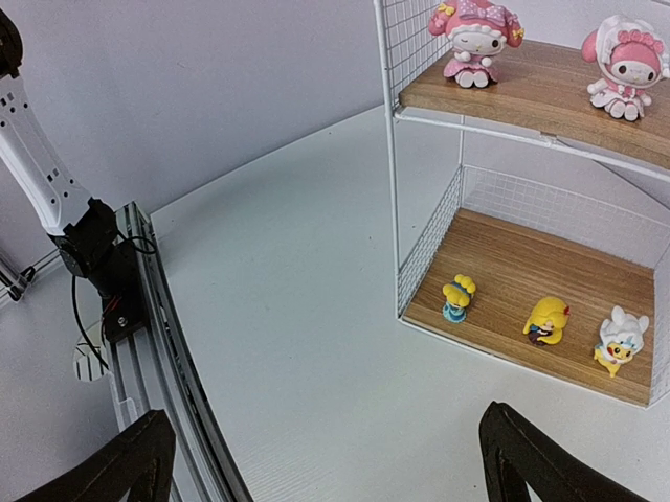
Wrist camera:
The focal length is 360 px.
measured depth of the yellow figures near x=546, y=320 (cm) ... 28.5
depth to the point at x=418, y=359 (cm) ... 34.8
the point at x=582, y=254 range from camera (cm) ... 37.6
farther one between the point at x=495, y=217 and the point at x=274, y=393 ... point at x=495, y=217
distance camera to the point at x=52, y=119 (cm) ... 43.9
